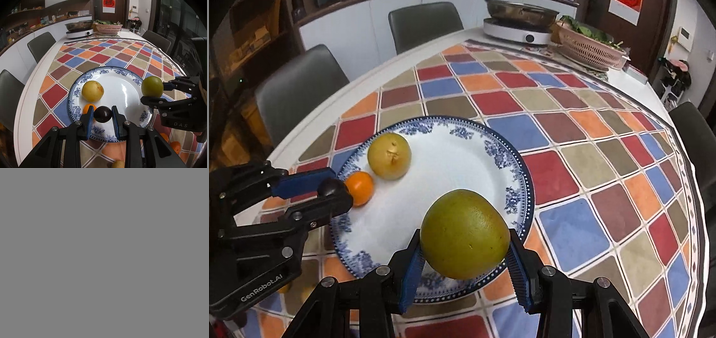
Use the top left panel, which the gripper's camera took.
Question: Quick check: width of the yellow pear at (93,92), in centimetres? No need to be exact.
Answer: Around 5 cm across.

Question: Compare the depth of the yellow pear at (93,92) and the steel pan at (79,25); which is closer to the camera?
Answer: It looks like the yellow pear is nearer.

